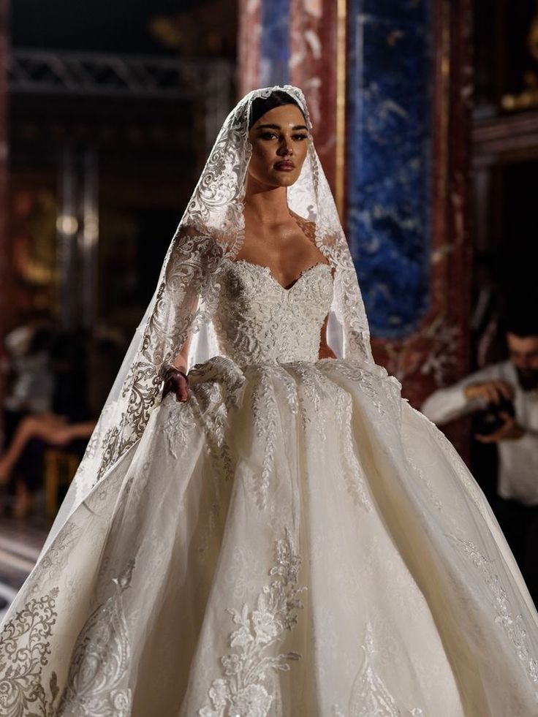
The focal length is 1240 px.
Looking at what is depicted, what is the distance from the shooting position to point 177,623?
3104 millimetres

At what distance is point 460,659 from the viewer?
3176mm

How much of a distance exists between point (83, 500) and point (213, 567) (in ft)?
1.65

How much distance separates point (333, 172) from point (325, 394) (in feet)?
7.84

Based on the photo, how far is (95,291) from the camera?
15281mm

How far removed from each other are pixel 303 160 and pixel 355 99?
6.30 ft

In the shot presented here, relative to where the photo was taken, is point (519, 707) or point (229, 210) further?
point (229, 210)

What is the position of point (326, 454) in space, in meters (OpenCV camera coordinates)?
(0.15, 0.26, 3.29)

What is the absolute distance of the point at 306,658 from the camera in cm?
303

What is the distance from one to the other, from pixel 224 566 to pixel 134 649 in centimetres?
30

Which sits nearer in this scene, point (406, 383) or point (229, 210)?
point (229, 210)

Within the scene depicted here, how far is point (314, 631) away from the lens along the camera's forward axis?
9.89ft

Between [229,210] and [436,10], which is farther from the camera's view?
[436,10]

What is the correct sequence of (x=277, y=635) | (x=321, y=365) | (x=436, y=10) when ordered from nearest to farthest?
(x=277, y=635), (x=321, y=365), (x=436, y=10)

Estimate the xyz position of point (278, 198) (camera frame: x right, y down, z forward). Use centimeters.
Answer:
(3, -49, 378)

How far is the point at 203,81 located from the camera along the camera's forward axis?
1315 centimetres

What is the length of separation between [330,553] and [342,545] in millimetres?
48

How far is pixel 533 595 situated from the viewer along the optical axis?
4609 millimetres

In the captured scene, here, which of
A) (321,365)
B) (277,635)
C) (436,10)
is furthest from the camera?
(436,10)

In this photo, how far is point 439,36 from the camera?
18.7 feet

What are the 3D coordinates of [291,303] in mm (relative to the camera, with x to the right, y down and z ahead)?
(66, -163, 3666)

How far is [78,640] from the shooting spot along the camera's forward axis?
9.96 feet

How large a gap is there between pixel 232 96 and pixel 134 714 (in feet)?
36.4
